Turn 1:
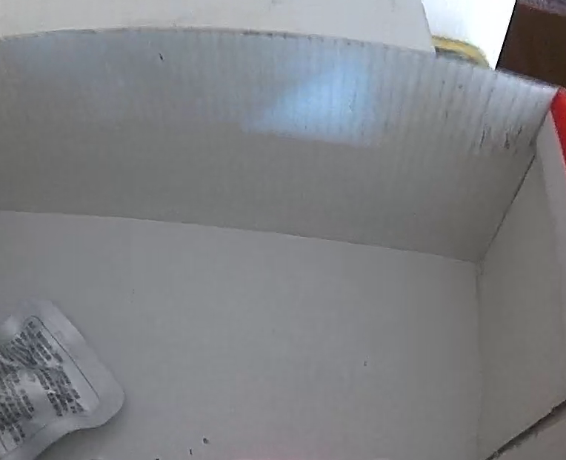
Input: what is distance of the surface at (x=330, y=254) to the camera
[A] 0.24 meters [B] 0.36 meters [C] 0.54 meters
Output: [A]
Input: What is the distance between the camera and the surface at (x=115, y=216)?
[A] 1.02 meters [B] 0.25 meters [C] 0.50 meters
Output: [B]
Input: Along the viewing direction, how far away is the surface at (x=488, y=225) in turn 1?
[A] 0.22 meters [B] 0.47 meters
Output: [A]
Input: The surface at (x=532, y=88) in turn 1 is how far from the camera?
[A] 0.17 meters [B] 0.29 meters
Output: [A]
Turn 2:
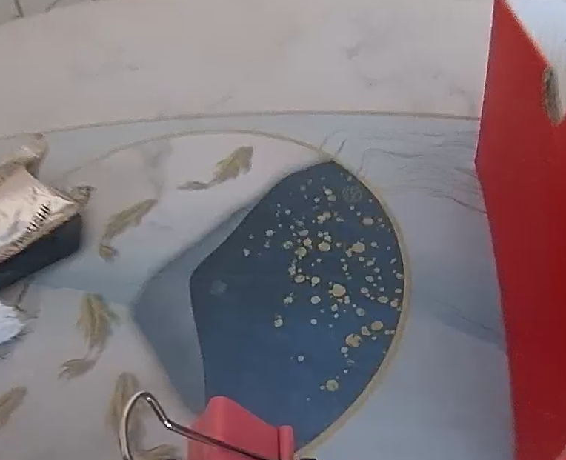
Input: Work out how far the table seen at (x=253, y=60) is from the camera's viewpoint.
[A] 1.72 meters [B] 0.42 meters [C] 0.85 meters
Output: [B]
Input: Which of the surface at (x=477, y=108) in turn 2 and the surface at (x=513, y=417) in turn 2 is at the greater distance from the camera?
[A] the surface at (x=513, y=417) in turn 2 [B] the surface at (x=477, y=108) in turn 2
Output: [B]
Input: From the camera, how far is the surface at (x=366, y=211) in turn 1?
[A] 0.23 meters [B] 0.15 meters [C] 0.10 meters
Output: [A]
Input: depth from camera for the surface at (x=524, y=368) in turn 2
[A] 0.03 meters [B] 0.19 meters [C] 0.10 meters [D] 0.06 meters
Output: [B]
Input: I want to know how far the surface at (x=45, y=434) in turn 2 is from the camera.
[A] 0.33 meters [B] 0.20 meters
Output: [B]
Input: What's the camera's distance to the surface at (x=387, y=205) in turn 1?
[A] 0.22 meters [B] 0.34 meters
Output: [A]
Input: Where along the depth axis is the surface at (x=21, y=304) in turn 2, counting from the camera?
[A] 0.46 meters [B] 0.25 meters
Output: [B]
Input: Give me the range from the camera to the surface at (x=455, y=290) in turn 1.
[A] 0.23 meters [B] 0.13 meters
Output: [A]
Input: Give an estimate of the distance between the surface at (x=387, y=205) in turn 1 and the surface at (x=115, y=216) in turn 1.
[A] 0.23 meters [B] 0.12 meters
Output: [B]
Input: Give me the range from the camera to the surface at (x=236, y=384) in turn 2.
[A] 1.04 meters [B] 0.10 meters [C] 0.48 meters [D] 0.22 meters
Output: [D]
